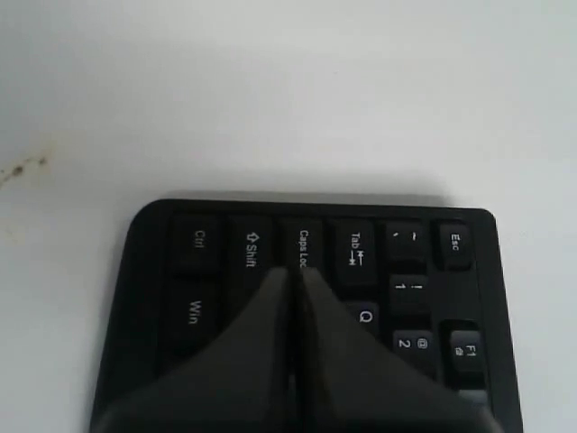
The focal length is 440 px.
- Is the gripper to the left of the keyboard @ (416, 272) in the image? (yes/no)
- Yes.
- If the gripper moves 20 mm in the direction it points, is it still short of the keyboard, or not? (yes/no)
- Yes.
